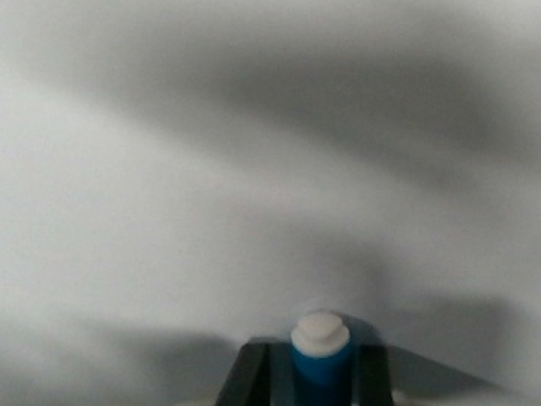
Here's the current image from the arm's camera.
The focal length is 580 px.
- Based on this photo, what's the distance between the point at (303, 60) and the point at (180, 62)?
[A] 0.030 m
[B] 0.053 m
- [A]
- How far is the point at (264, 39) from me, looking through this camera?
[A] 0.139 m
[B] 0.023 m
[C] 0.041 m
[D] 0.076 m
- [A]
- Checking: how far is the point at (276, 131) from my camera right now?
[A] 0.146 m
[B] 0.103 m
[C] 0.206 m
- [A]
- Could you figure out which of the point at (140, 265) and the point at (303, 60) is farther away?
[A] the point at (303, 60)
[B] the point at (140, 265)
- [B]
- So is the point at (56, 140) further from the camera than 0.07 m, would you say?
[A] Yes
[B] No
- [A]
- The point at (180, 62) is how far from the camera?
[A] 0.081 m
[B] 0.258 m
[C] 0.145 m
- [C]
